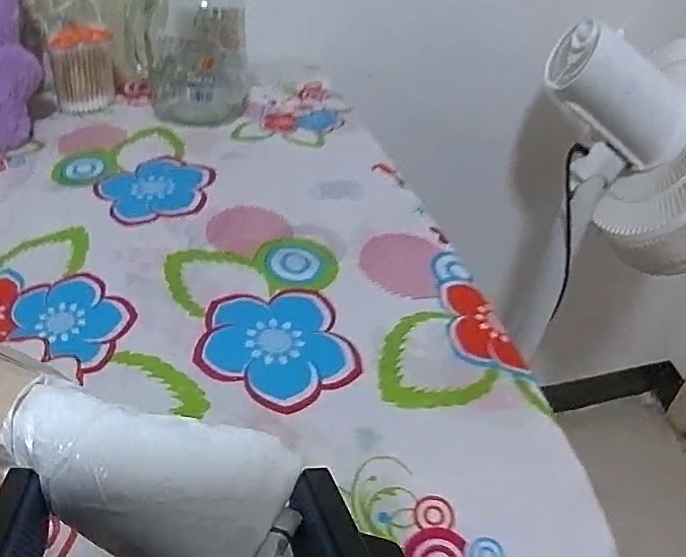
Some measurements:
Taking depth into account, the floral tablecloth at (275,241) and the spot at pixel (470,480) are 19.0cm apart.
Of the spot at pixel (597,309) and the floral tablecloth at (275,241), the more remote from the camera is the spot at pixel (597,309).
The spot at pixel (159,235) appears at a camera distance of 37.5cm.
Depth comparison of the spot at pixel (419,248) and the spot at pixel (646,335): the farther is the spot at pixel (646,335).
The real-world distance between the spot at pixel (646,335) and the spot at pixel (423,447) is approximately 109.3cm.
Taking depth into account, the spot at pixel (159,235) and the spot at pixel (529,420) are 24.1cm apart.
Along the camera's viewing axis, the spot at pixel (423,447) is 26.8cm out.
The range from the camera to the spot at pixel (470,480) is 25.7cm.
